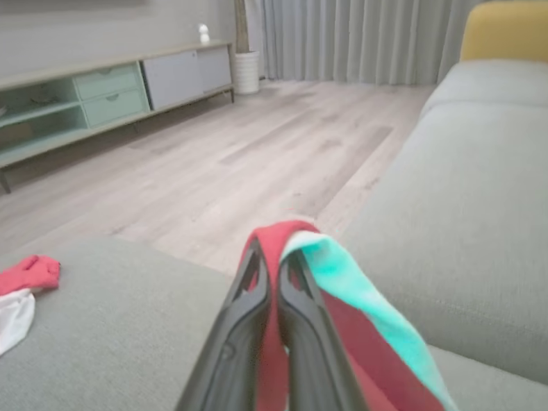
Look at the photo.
farther from camera: pixel x=308, y=189 than the low cabinet near x=68, y=103?

no

farther from camera: pixel x=171, y=19 than pixel x=248, y=188?

yes

farther from camera: pixel x=202, y=101 than pixel x=533, y=268?

yes

farther from camera: pixel x=5, y=181 than pixel x=358, y=194?

yes

